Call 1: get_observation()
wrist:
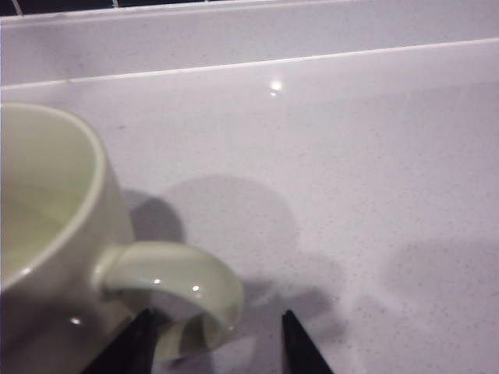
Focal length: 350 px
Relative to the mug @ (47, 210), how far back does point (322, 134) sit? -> 4.6 inches.
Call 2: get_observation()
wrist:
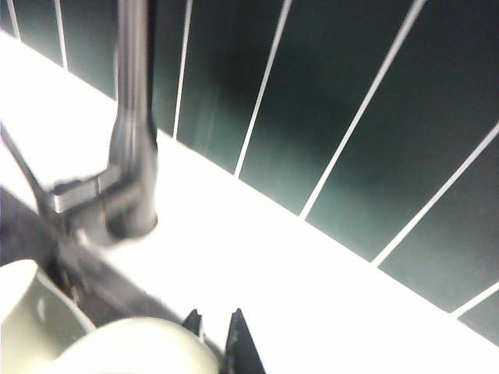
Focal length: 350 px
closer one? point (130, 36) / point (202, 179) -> Point (130, 36).
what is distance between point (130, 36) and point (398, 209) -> 8.8 inches.
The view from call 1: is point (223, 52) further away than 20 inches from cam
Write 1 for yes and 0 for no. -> 0
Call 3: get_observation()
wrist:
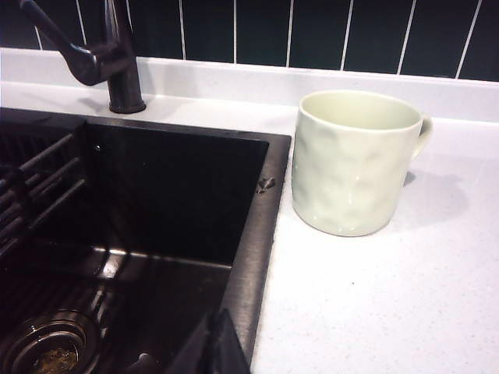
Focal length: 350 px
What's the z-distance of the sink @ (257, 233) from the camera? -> 10.9 inches.
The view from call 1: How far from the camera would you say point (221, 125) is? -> 10.8 inches.
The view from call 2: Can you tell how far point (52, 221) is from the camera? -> 10.4 inches.
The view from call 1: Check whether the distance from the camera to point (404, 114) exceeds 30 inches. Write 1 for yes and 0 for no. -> 0
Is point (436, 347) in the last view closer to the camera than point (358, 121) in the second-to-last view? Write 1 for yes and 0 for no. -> 1
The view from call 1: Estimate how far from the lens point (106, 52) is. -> 12.5 inches.
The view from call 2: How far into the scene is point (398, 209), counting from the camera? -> 10.9 inches.
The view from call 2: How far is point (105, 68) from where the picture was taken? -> 15.2 inches.
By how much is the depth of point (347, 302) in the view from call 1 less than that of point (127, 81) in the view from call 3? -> 12.1 inches.
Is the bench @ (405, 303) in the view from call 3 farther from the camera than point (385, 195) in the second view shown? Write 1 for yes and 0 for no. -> 0
